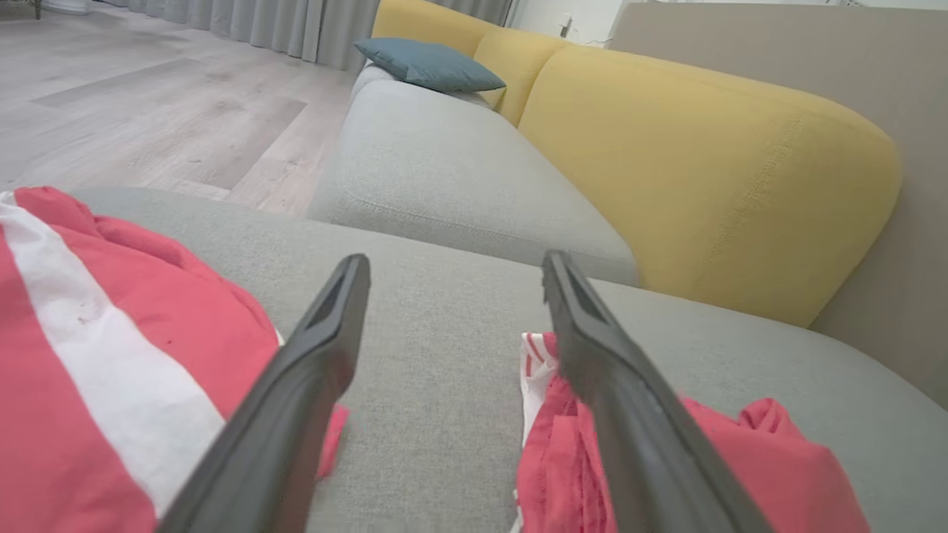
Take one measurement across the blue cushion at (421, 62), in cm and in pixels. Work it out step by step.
True span ≈ 64.7 cm
Edges: (356, 43), (503, 86)
Span in the image = √((503 − 356)² + (86 − 43)²) = 153 px
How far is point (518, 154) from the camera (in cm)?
108.8
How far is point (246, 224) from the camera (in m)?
0.42
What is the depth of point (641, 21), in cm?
164.3
